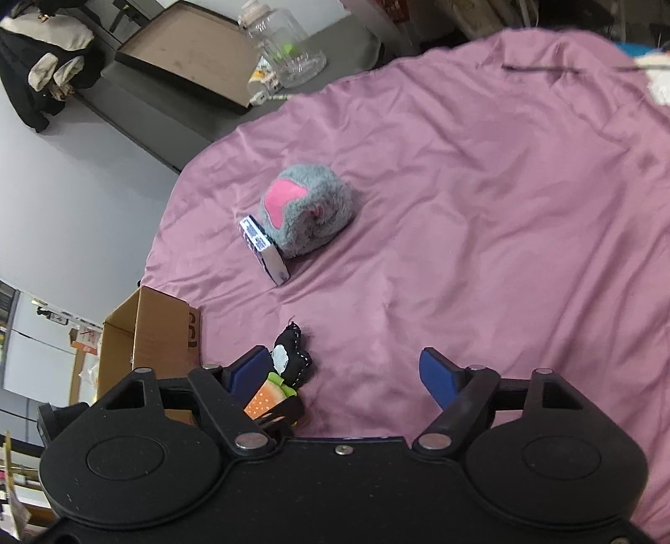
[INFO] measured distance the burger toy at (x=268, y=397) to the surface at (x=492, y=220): 228 mm
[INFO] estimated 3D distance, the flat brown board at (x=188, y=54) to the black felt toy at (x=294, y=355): 834 mm
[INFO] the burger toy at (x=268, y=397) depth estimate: 232 mm
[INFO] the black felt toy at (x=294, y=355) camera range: 248 mm
